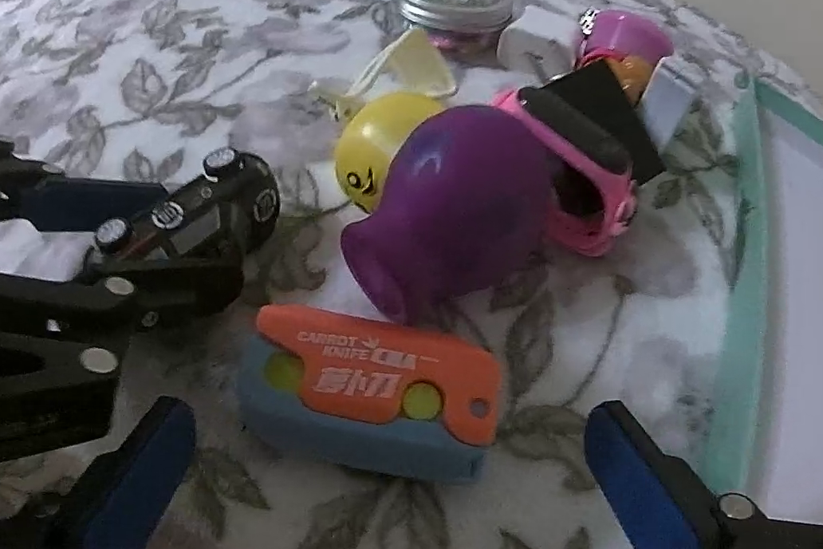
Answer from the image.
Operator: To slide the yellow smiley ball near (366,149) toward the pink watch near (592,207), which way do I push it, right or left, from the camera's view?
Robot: Right.
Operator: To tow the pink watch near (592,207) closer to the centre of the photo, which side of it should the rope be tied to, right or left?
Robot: Left.
